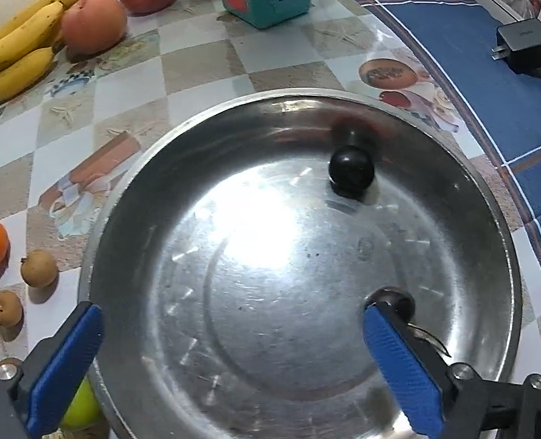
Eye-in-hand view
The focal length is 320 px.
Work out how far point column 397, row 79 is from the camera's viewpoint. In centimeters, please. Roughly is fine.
It's about 23 cm away.
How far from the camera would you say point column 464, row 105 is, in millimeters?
About 219 mm.
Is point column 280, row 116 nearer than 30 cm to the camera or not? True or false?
True.
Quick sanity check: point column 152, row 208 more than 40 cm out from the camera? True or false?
False.
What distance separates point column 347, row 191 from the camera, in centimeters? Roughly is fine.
Roughly 19 cm.
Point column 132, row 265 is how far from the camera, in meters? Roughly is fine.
About 0.16 m.
